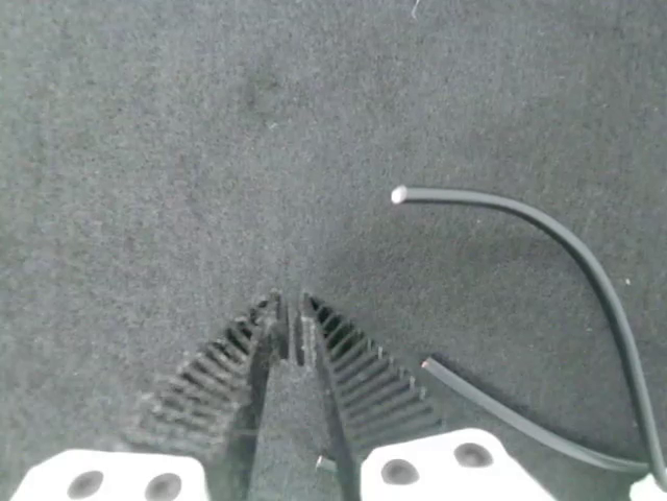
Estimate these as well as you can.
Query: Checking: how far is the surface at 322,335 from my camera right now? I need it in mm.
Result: 109
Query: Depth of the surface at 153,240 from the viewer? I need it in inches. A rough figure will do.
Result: 6
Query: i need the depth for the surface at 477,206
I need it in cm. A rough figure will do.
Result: 14
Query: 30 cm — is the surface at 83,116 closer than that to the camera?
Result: Yes
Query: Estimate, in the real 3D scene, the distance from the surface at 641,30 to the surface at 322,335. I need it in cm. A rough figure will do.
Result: 12
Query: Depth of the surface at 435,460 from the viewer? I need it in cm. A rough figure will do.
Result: 7
